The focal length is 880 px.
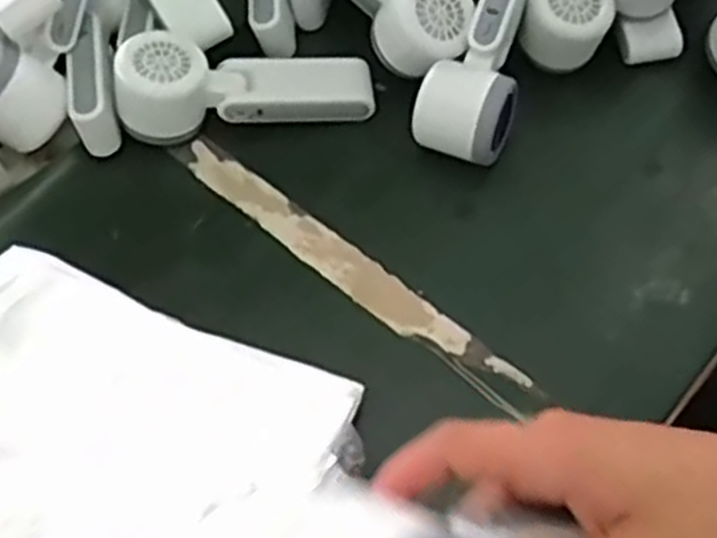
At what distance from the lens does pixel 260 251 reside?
22.05 inches

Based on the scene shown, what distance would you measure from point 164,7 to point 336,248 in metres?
0.21

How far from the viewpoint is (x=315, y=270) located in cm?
55.0

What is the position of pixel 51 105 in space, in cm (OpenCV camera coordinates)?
(-20.0, -10.7, 58.8)

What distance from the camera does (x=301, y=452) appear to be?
1.452 feet

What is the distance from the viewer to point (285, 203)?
1.884ft

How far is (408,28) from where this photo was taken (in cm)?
55.9

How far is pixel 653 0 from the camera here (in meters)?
0.59

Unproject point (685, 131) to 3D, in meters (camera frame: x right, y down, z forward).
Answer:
(0.231, -0.097, 0.606)

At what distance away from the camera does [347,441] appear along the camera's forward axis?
1.492 ft

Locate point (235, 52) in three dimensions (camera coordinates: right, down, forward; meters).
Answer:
(-0.085, -0.152, 0.618)

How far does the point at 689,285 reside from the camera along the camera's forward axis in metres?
0.52

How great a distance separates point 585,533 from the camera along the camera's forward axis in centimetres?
29.3
